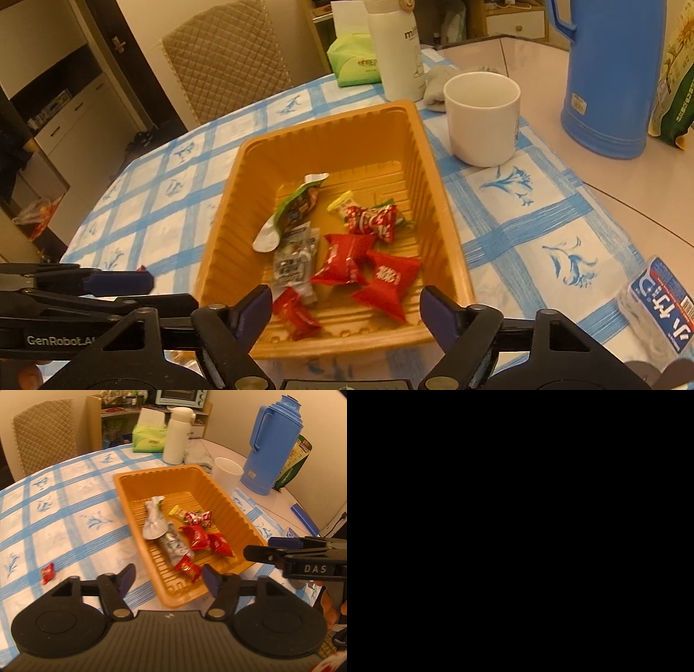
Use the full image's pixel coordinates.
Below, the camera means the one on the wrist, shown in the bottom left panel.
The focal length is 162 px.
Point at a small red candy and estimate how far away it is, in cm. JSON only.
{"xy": [187, 568], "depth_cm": 25.7}
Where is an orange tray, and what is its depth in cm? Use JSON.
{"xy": [219, 492], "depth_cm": 33.3}
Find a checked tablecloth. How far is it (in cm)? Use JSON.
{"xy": [65, 511], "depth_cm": 30.9}
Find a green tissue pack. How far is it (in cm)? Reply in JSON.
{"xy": [150, 440], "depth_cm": 48.3}
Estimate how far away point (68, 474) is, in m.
0.394
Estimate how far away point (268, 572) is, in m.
0.296
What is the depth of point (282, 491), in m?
0.546
